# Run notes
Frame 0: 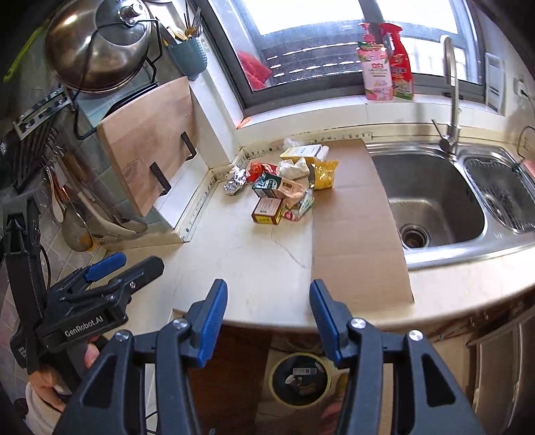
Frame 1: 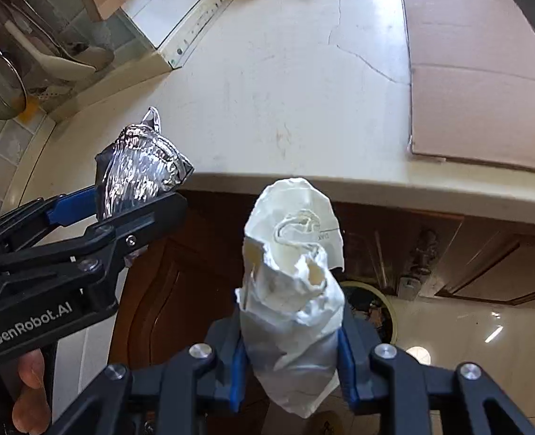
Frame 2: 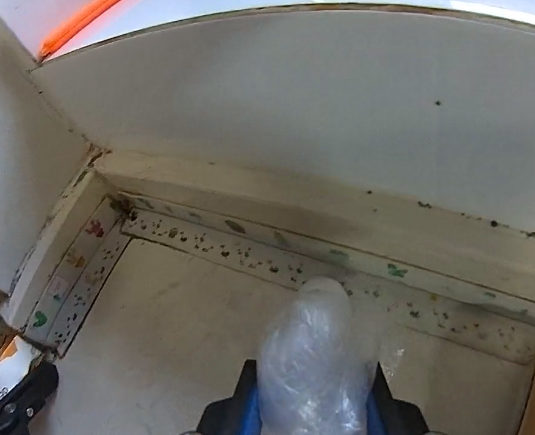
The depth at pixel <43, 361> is 7.3 in.
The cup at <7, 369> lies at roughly 6.1 in from the camera.
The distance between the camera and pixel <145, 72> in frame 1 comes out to 16.0 in.
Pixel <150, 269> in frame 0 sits 5.8 in from the camera.
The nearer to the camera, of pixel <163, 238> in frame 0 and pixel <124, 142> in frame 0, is pixel <124, 142> in frame 0.
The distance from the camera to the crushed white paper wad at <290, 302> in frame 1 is 3.3 in.
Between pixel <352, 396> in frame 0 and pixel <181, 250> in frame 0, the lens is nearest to pixel <352, 396> in frame 0.
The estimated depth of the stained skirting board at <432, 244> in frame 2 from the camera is 4.7 in.
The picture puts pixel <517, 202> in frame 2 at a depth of 3.8 in.
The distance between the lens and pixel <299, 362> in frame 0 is 31.5 in.
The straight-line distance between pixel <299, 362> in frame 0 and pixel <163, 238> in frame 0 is 31.0 in.
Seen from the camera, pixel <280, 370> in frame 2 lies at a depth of 3.7 in.
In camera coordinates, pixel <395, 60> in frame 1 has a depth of 9.0 in.
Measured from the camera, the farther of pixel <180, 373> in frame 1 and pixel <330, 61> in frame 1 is pixel <330, 61> in frame 1.
